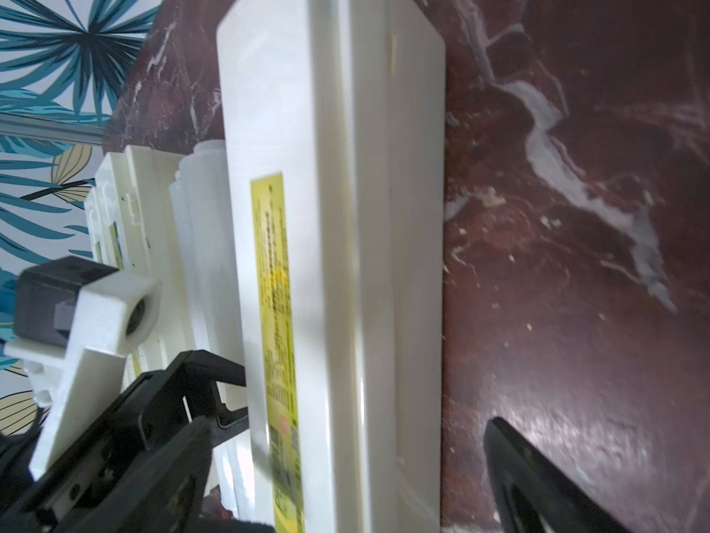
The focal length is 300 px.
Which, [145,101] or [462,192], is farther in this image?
[145,101]

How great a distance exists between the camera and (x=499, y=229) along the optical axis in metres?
0.16

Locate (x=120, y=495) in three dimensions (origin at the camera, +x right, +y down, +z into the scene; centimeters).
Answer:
(-5.0, 4.6, 6.3)

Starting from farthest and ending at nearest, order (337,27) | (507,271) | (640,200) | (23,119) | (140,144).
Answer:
(23,119), (140,144), (507,271), (640,200), (337,27)

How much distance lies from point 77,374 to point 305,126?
0.469 ft

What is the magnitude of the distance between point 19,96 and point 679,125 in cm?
89.9

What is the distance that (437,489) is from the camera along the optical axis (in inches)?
7.59

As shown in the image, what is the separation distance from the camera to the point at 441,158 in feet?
0.54

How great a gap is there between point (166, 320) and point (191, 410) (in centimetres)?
11.8

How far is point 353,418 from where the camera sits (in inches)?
4.69

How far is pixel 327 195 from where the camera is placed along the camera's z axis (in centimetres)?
10.8

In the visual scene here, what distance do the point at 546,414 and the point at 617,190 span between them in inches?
4.08

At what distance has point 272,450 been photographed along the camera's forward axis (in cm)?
14.6

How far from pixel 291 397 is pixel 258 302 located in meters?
0.04

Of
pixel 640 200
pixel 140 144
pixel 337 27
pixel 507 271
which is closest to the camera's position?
pixel 337 27

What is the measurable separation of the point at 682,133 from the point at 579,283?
0.06 metres

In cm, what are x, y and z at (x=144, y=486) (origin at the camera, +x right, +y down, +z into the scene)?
(-4.7, 4.6, 6.6)

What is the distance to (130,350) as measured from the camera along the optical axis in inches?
5.62

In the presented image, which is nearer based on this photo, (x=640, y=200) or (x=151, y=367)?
(x=640, y=200)

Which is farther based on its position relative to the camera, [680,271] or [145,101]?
[145,101]

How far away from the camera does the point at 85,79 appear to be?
1.739 feet

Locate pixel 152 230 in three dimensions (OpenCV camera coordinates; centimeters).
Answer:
(-20.5, -3.4, 29.5)

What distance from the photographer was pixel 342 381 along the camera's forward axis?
116mm
